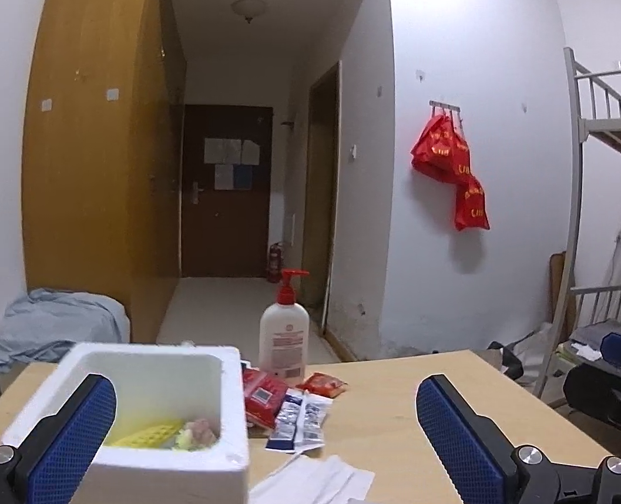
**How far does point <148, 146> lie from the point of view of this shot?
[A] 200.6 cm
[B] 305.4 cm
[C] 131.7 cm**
A

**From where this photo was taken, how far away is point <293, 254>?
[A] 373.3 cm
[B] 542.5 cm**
A

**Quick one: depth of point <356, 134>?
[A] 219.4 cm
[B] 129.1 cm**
A

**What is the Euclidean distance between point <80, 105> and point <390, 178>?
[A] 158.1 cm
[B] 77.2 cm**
A

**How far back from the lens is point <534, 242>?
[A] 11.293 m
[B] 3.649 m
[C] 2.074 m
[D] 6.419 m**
C

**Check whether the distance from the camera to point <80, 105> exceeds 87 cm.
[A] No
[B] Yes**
B

